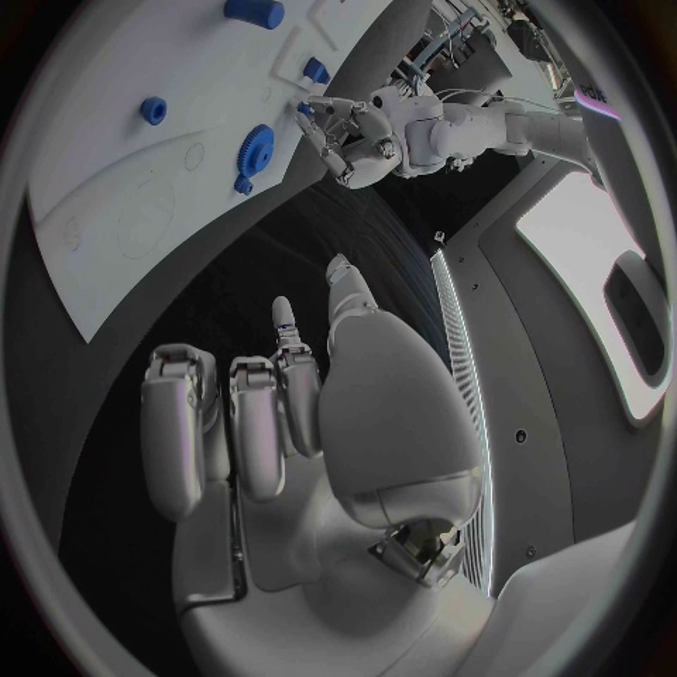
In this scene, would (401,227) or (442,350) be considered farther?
(401,227)

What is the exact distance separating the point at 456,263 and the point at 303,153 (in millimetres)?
2705

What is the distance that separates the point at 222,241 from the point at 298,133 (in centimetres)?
20.6

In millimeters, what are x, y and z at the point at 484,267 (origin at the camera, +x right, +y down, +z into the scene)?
(1842, -691, 1830)

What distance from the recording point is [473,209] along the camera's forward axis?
212.6 centimetres

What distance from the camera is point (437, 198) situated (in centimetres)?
217.8

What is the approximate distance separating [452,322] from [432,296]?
36.1 centimetres

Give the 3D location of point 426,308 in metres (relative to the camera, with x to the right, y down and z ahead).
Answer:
(0.969, -0.248, 1.834)

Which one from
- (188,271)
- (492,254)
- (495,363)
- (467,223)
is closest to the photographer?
(188,271)

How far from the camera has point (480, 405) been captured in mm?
1424

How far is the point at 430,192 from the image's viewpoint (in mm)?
2152

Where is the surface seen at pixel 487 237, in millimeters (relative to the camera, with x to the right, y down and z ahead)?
(1989, -1041, 1854)

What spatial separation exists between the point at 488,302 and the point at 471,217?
1314 millimetres

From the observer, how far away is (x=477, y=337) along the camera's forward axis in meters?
1.71

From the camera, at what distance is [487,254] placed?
1818 mm

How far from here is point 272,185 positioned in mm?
324

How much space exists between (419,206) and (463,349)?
1704mm

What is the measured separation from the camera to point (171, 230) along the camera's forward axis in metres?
0.14

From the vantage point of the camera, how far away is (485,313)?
1.68m

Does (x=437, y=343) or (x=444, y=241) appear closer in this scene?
(x=437, y=343)

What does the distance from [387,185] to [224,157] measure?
105.47 inches

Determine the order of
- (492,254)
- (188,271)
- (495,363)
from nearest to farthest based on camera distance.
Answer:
(188,271) < (495,363) < (492,254)
